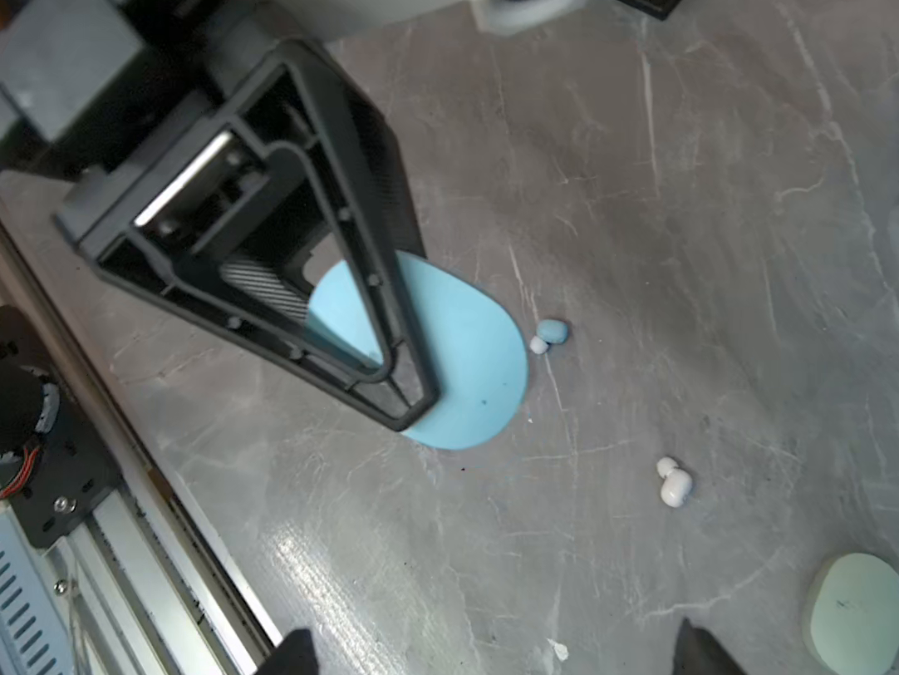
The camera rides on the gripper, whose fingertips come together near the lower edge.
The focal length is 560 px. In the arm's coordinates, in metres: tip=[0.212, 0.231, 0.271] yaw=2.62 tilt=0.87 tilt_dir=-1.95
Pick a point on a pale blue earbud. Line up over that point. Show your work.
Pale blue earbud: pixel (550, 332)
Going straight down, the gripper lands at: (571, 611)
Offset right in the image ≈ -0.008 m
Offset up in the image ≈ 0.162 m
Image right, in the arm's axes = (cos(yaw), sin(yaw)) = (cos(2.62), sin(2.62)) = (-0.867, 0.498)
Image up, in the arm's axes = (-sin(yaw), cos(yaw)) = (-0.498, -0.867)
Move = offset right * image right + offset up * image up = -0.008 * (-0.867, 0.498) + 0.162 * (-0.498, -0.867) = (-0.074, -0.144) m
Target = tip + move = (0.212, 0.231) + (-0.074, -0.144) = (0.138, 0.087) m
Distance to move = sqrt((-0.074)^2 + (-0.144)^2) = 0.162 m
Lined up before moving (within 0.02 m)? 0.162 >= 0.02, so no
